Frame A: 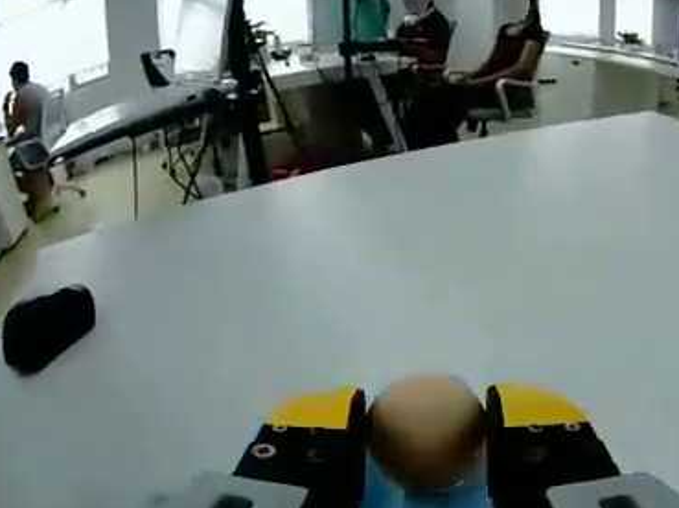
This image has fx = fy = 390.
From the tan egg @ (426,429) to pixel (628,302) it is 20cm.
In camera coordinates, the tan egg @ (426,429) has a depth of 10cm.
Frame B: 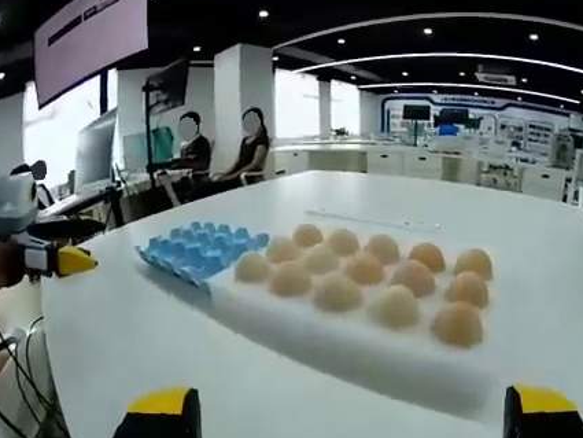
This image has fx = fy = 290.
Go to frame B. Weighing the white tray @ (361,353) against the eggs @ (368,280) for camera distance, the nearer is the white tray.
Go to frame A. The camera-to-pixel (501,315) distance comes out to 23cm.
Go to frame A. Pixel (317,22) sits 346cm from the camera.
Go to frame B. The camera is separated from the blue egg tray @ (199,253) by 39cm.
